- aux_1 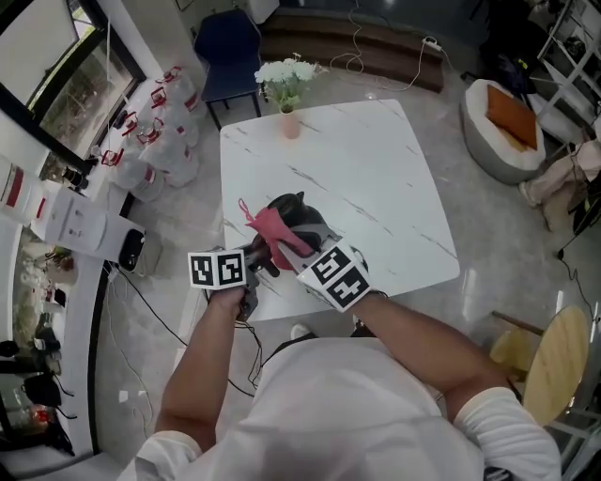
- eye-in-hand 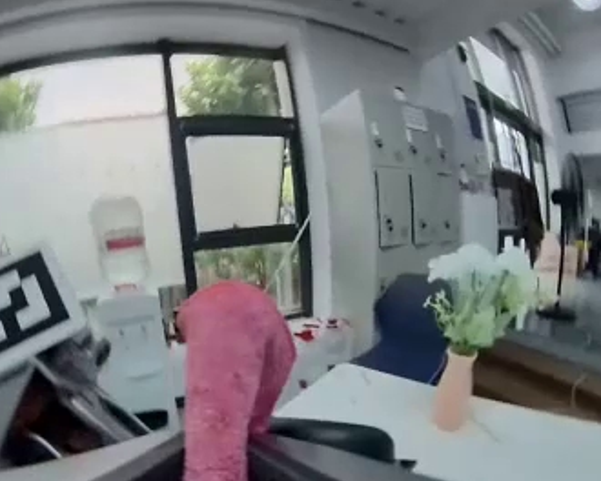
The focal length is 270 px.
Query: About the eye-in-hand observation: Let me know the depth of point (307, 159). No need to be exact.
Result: From where the picture was taken, point (307, 159) is about 7 feet away.
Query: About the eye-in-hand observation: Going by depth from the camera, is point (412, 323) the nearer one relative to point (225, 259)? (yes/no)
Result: yes
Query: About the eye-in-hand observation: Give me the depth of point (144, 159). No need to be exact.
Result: Point (144, 159) appears at a camera distance of 5 feet.
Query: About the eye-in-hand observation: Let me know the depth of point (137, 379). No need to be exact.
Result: The scene depth at point (137, 379) is 3 feet.
